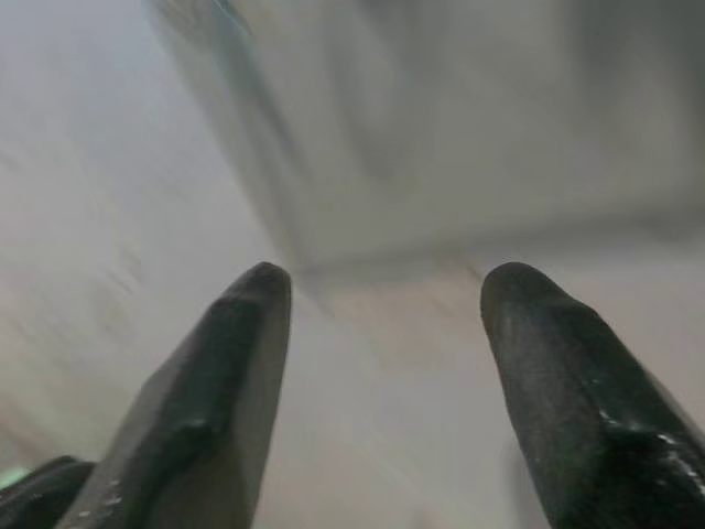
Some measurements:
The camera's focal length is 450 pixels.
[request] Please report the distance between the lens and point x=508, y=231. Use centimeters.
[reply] 13 centimeters
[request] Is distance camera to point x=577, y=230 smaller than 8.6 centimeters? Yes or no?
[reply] no
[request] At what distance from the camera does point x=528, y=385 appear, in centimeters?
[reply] 8 centimeters
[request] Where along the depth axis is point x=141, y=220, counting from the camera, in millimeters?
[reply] 264 millimeters
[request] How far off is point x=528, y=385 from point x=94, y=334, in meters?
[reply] 0.48 meters
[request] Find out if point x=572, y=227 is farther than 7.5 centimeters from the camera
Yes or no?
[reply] yes
